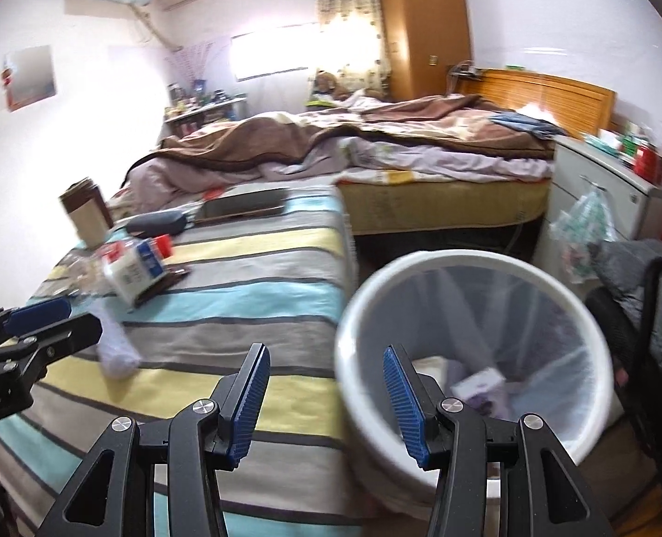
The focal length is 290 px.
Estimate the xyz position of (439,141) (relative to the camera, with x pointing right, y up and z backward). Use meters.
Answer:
(0.370, 0.435, -0.861)

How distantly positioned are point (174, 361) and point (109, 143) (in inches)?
82.33

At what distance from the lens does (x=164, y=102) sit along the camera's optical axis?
204.9 cm

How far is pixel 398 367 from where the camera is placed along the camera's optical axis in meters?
0.101

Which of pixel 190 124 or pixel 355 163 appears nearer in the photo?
pixel 355 163

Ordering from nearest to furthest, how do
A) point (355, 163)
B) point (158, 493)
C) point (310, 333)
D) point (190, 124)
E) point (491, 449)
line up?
point (491, 449)
point (158, 493)
point (310, 333)
point (355, 163)
point (190, 124)

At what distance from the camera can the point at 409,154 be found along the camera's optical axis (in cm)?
85.3

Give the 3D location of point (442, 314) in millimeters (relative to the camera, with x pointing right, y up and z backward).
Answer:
(127, -51, -306)

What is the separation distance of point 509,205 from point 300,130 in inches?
30.56

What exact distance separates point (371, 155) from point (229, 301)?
747 millimetres

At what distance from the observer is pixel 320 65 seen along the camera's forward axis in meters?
2.249

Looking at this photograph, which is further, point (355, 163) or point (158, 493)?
point (355, 163)

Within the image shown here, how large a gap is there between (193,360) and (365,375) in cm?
13.9

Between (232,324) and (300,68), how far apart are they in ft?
9.443

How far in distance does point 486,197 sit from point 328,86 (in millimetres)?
2170

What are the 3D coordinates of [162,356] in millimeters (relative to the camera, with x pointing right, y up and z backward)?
(-148, -77, -212)

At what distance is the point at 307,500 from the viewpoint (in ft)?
0.396

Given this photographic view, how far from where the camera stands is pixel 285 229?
14.28 inches

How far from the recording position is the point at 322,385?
0.185 meters

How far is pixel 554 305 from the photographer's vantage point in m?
0.225

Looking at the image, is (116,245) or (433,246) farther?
(433,246)

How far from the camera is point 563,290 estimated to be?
0.708 ft

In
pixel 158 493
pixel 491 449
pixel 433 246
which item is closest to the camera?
pixel 491 449
